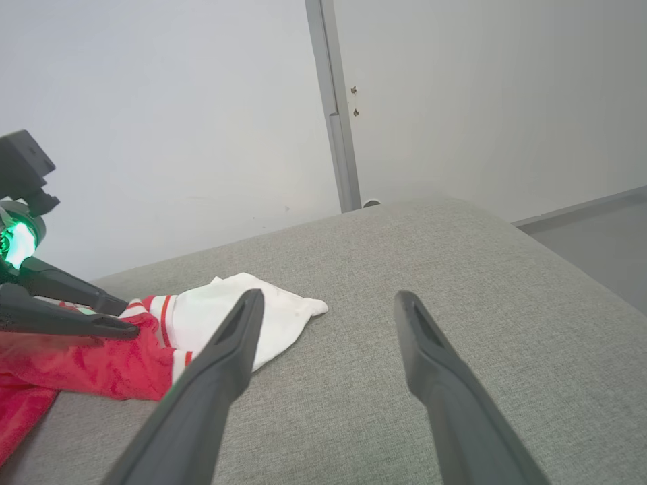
How far does the camera sit from the surface at 500,24?
A) 37.3 cm B) 59.6 cm

B) 59.6 cm

How much distance separates the camera from the surface at 306,184?
A) 32.6 cm B) 17.6 cm C) 60.3 cm D) 111.6 cm

C) 60.3 cm

what is distance of the surface at 304,100 to the camera
A) 53.9 cm B) 32.4 cm

A) 53.9 cm

